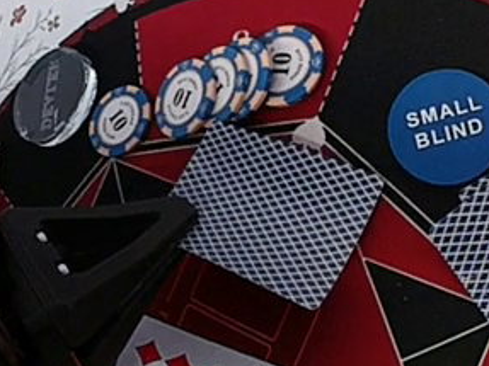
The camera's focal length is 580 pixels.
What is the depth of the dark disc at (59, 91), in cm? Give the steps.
Physical size ≈ 5.9 cm
Opposite edges: (26, 141), (83, 56)
Apparent size = √((83 - 26)² + (141 - 56)²) = 102 px
Distance from the camera = focal length × physical size / apparent size = 580 × 5.9 / 102 = 33.5 cm
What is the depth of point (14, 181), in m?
0.34
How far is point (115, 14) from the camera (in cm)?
32.9
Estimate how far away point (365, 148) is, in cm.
23.3
